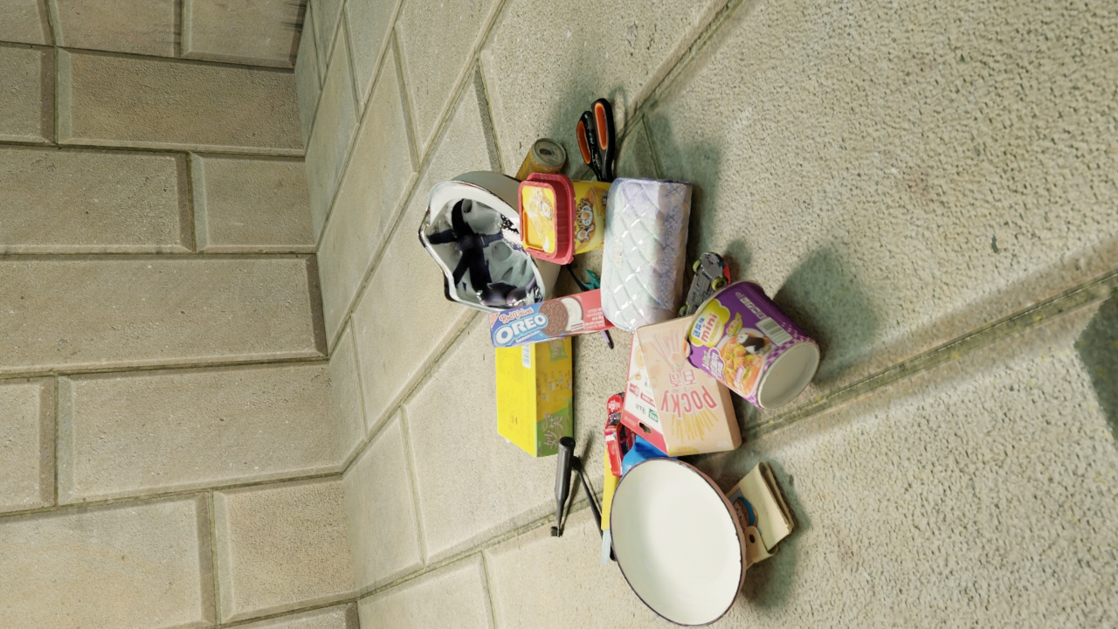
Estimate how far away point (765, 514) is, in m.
0.87
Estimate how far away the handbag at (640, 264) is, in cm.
100.2
